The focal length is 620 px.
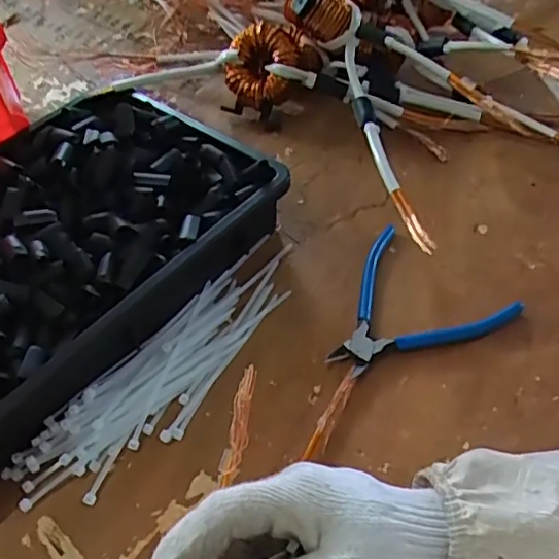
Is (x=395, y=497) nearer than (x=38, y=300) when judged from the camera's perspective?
Yes

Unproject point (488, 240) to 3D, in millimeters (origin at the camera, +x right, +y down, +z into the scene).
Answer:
(177, -33, 526)

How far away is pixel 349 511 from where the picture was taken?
29.8cm

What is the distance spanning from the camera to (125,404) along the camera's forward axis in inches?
17.33

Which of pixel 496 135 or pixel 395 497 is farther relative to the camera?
pixel 496 135

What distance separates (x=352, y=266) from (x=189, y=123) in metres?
0.20

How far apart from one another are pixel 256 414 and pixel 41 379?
0.15 meters

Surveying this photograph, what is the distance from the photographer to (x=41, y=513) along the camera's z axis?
1.315 feet

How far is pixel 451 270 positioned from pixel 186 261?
0.694 feet

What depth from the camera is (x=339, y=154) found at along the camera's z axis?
2.015ft

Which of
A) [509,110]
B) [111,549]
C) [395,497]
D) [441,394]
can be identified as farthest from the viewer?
[509,110]

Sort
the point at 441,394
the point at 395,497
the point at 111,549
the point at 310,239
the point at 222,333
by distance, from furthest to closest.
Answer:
1. the point at 310,239
2. the point at 222,333
3. the point at 441,394
4. the point at 111,549
5. the point at 395,497

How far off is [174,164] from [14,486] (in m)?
0.27

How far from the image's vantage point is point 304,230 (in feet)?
1.79

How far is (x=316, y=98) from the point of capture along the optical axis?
619 millimetres

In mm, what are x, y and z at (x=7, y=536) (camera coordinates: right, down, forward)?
(-174, 165, 393)

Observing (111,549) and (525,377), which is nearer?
(111,549)

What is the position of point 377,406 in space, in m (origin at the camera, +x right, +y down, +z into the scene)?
(0.068, 0.089, 0.433)

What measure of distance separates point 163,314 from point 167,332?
0.56 inches

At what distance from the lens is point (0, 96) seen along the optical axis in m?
0.54

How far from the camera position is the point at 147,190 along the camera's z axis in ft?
1.66

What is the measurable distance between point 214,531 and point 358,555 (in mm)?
68

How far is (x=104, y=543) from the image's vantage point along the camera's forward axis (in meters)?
0.39
